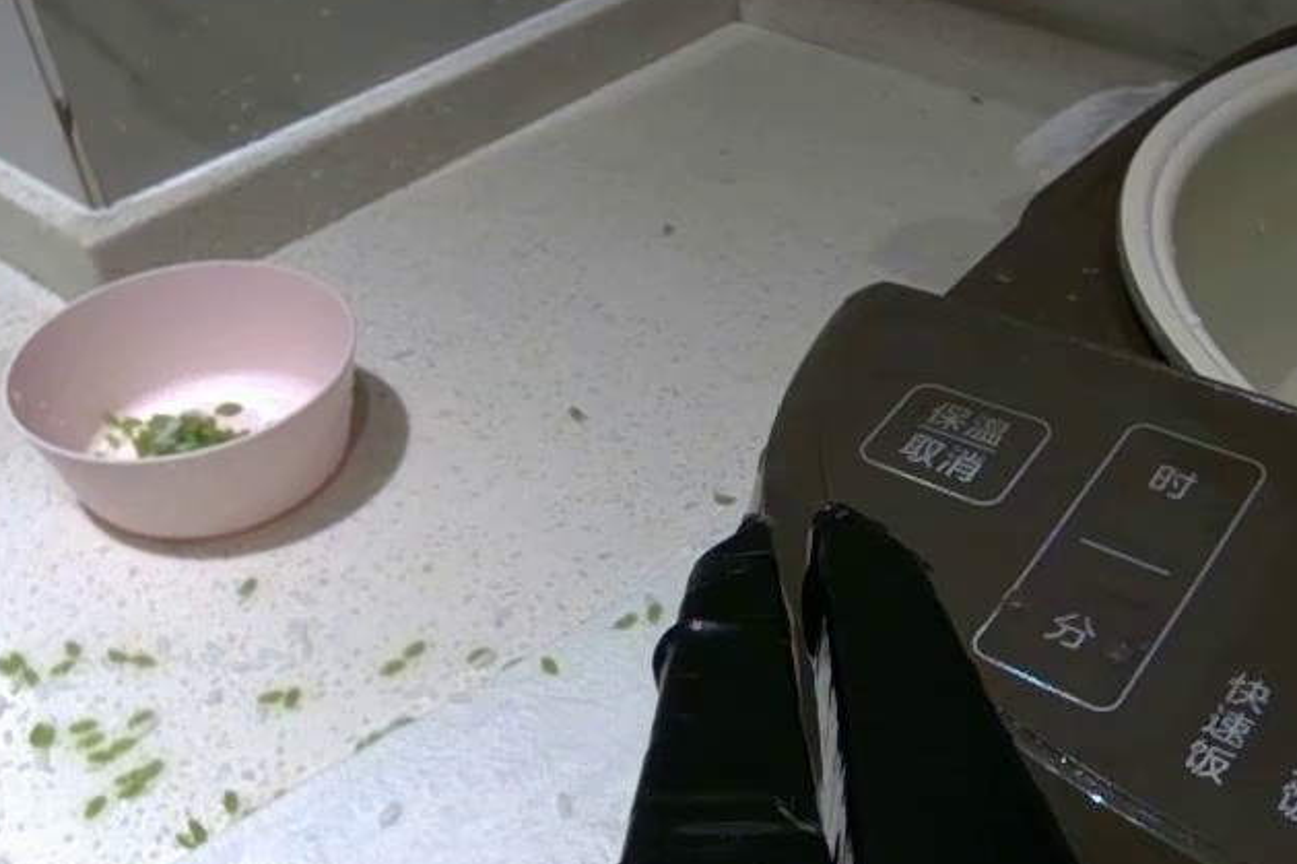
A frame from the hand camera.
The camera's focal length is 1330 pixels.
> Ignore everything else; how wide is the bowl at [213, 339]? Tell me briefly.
roughly 11.8 centimetres
